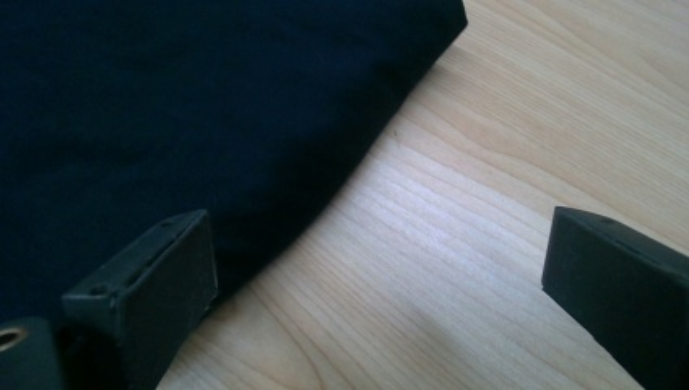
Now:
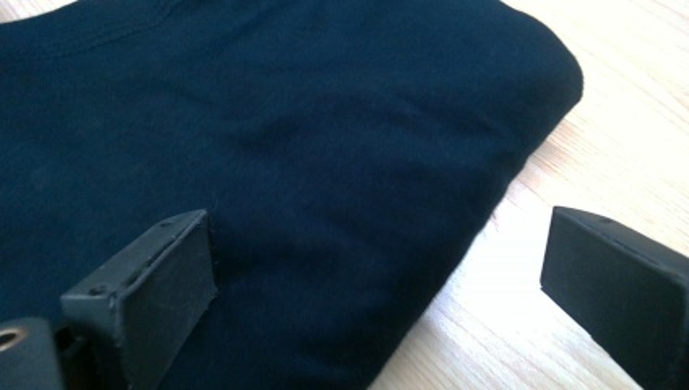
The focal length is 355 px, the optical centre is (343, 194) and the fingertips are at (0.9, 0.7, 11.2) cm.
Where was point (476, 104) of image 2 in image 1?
[351, 20]
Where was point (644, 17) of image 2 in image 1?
out of view
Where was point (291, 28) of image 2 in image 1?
out of view
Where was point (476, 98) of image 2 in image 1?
[350, 14]
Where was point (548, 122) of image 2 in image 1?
[431, 43]
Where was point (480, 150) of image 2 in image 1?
[356, 58]
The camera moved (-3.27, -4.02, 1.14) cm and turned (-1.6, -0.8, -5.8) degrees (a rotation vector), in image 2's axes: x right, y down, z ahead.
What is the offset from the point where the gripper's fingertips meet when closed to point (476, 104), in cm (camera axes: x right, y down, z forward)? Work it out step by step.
Match in image 1: (351, 20)
Lens distortion: small
With the camera's turn undone = (351, 20) rotated by (1.6, 0.8, 5.8) degrees = (374, 9)
Parallax in x = 374 − 476 = -102 px
Pixels from centre = 374 − 343 = 31 px
Depth = (focal length × move right − pixels from centre × move ahead) / parallax = (355 × (-3.27) − 31 × 1.14) / (-102) = (-1160.85 − 35.34) / (-102) = -1196.19 / (-102) = 11.7 cm
Right of the camera = (x − centre x) × depth / focal length = (476 − 343) × 11.7 / 355 = 4.4 cm
Down from the camera = (y − centre y) × depth / focal length = (104 − 194) × 11.7 / 355 = -3.0 cm
Offset = (right, down, depth) − fingertips = (4.4, -3.0, 11.7) − (0.9, 0.7, 11.2) = (3.5, -3.7, 0.5) cm
If I closed now, would that point be between the fingertips? no
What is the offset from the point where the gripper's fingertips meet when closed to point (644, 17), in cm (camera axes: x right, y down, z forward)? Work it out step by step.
Match in image 1: out of view, so can't triangulate
Estimated depth ≈ 21.0 cm
Right of the camera ≈ 17.9 cm
Down from the camera ≈ -10.6 cm
Offset = (right, down, depth) − fingertips = (17.9, -10.6, 21.0) − (0.9, 0.7, 11.2) = (17.0, -11.3, 9.8) cm
If I closed now, would that point be between the fingertips? no
